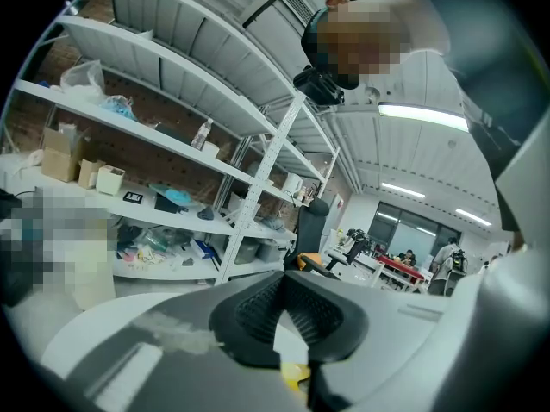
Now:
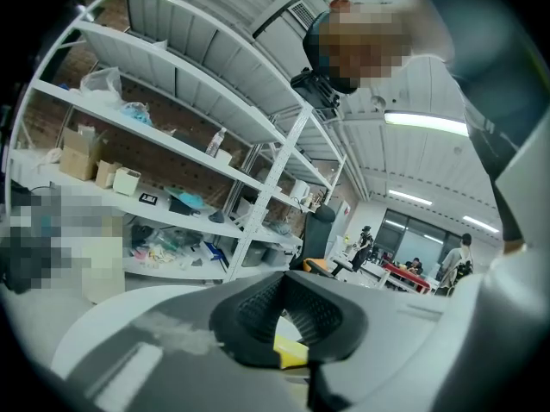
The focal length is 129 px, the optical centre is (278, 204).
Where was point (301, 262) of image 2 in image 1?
[295, 257]
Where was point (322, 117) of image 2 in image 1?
[315, 109]
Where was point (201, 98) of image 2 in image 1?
[187, 89]
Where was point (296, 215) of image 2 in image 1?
[290, 209]
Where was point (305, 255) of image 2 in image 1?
[299, 250]
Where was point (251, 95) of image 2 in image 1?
[240, 85]
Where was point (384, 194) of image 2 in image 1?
[376, 187]
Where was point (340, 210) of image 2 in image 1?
[334, 203]
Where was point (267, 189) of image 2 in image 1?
[258, 183]
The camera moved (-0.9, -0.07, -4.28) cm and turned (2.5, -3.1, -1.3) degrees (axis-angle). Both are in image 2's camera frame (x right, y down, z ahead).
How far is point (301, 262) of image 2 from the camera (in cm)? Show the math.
Match in image 1: (295, 257)
Lens distortion: small
With the camera's turn undone = (295, 257) rotated by (-2.5, 3.1, 1.3) degrees = (301, 265)
Parallax in y = 265 - 262 = 3 px, too small to triangulate
Depth by eye ≈ 112.2 cm
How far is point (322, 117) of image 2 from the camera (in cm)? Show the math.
Match in image 1: (315, 109)
Lens distortion: too large to triangulate
Depth by eye ≈ 188.0 cm
